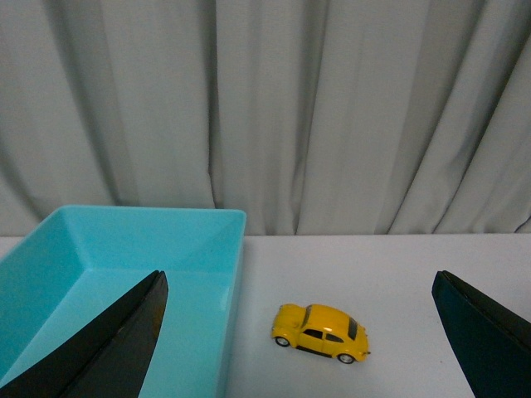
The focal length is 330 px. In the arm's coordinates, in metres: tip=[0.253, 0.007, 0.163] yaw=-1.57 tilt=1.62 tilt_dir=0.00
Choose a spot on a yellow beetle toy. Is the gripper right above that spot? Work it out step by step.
Yellow beetle toy: pixel (320, 331)
Going straight down, the gripper lands: below the image
Offset right in the image ~ 0.054 m
Offset up in the image ~ 0.163 m
Image right, in the arm's axes = (cos(yaw), sin(yaw)) = (cos(-1.57), sin(-1.57)) = (0.001, -1.000)
Image up, in the arm's axes = (-sin(yaw), cos(yaw)) = (1.000, 0.001)
Move = offset right * image right + offset up * image up = 0.054 * (0.001, -1.000) + 0.163 * (1.000, 0.001) = (0.163, -0.054) m
Goal = tip + move = (0.253, 0.007) + (0.163, -0.054) = (0.416, -0.047) m
Distance to move = sqrt(0.163**2 + (-0.054)**2) = 0.172 m
Lined up (within 0.02 m)? 0.172 >= 0.02, so no
